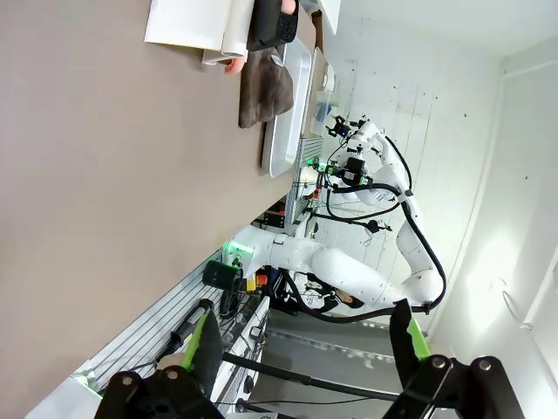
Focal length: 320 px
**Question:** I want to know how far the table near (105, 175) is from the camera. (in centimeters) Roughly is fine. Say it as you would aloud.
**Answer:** Twenty-eight centimetres

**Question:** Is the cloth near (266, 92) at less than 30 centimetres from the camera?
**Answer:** No

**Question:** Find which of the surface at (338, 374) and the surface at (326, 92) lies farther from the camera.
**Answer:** The surface at (338, 374)

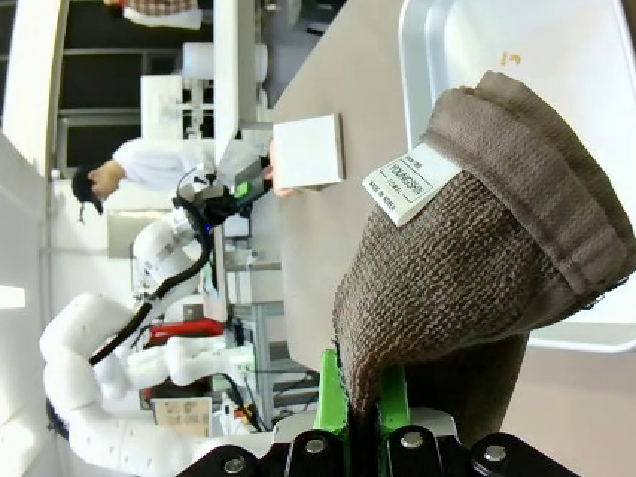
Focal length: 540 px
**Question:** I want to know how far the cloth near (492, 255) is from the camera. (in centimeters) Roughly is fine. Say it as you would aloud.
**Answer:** Twelve centimetres

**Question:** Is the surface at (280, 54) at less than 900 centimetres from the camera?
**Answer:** Yes

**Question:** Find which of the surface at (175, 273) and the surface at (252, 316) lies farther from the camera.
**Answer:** The surface at (252, 316)

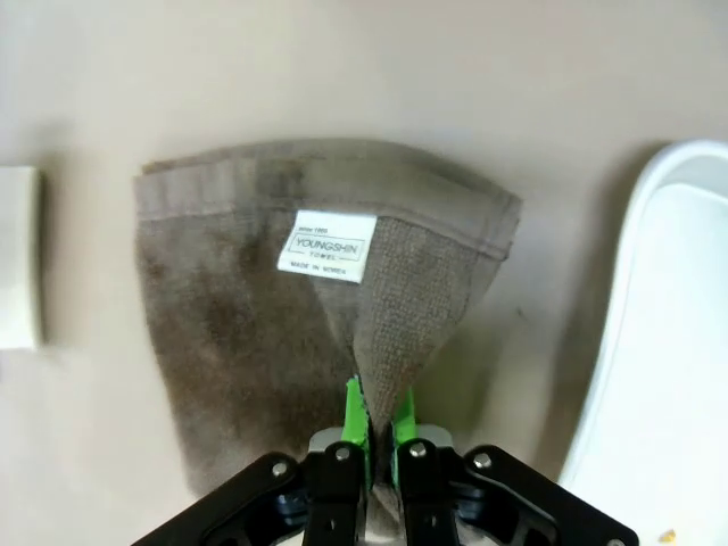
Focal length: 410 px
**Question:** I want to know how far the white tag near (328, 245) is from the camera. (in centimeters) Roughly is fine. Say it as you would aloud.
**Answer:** Fourteen centimetres

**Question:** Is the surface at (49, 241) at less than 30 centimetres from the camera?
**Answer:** Yes

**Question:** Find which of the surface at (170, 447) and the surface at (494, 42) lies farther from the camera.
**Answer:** The surface at (170, 447)

